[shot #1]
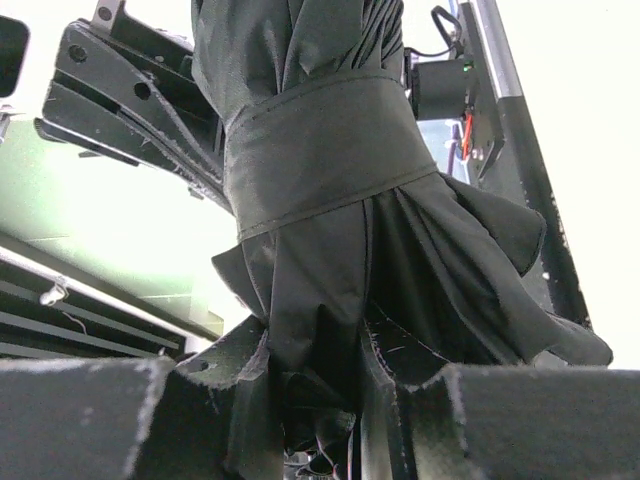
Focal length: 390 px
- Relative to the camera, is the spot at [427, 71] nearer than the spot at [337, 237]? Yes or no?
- no
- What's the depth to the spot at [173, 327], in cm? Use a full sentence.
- The range from the camera to the spot at [173, 327] is 451.1 centimeters.
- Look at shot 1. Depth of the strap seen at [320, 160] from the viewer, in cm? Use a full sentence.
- The estimated depth of the strap seen at [320, 160] from the camera is 10.8 centimeters.
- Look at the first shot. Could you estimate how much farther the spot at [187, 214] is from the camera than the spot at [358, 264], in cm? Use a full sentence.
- The spot at [187, 214] is farther from the camera than the spot at [358, 264] by 268.8 centimeters.
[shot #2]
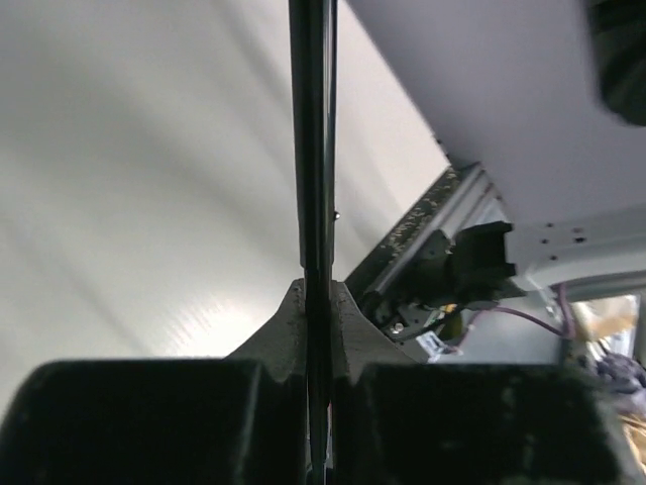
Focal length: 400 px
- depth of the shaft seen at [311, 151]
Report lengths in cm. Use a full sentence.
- From where the picture was taken, the shaft seen at [311, 151] is about 8.4 centimeters away.
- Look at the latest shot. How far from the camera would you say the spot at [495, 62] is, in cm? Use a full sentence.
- The spot at [495, 62] has a depth from the camera of 61.5 centimeters.
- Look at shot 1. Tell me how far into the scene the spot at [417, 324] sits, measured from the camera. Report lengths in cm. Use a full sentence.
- The estimated depth of the spot at [417, 324] from the camera is 11.4 centimeters.
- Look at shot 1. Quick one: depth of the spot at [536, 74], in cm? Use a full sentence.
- The camera sees the spot at [536, 74] at a depth of 30.0 centimeters.
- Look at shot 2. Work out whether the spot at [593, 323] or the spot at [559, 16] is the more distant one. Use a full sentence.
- In terms of distance to the camera, between the spot at [593, 323] and the spot at [559, 16] the larger belongs to the spot at [593, 323].
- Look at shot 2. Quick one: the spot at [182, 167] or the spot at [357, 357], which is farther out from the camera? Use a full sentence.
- Of the spot at [357, 357] and the spot at [182, 167], the one sitting further away is the spot at [182, 167].
